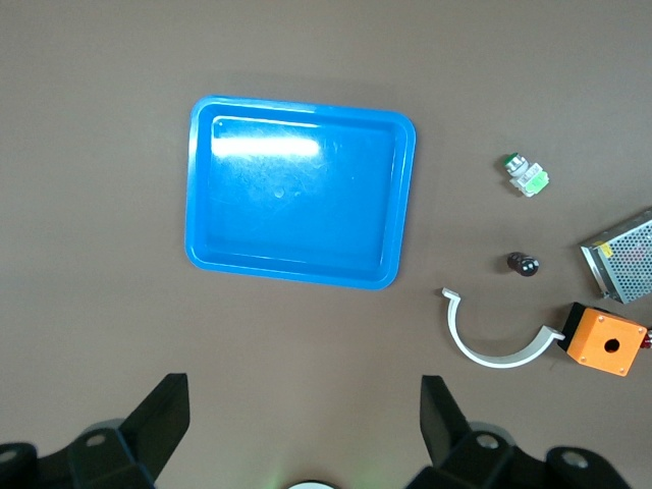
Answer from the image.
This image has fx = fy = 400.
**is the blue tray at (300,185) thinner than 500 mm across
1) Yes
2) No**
1)

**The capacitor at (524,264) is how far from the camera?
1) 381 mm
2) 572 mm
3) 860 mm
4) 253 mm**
2)

